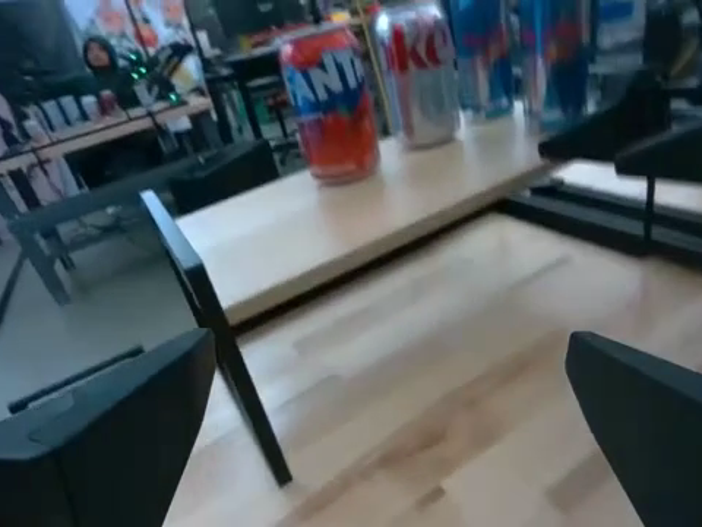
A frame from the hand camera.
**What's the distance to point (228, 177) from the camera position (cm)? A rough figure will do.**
Maybe 261 centimetres.

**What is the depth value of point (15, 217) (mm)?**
2832 millimetres.

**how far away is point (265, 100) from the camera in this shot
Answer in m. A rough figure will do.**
Roughly 3.75 metres.

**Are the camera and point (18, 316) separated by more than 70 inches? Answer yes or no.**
yes

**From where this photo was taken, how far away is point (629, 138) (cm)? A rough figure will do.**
It's roughly 30 centimetres from the lens.

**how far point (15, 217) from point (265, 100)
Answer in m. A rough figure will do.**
Roughly 1.92 metres.

